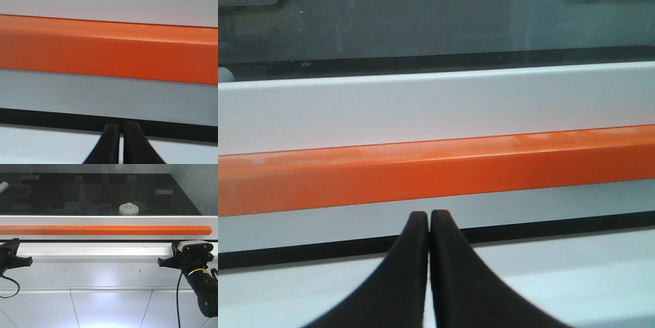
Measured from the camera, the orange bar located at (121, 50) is 15 centimetres away.
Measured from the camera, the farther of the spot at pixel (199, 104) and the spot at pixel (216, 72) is the spot at pixel (199, 104).
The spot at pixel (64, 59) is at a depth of 16 centimetres.
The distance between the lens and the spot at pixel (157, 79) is 16 centimetres.
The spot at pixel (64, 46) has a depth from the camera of 16 centimetres.
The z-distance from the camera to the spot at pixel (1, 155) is 17 centimetres.
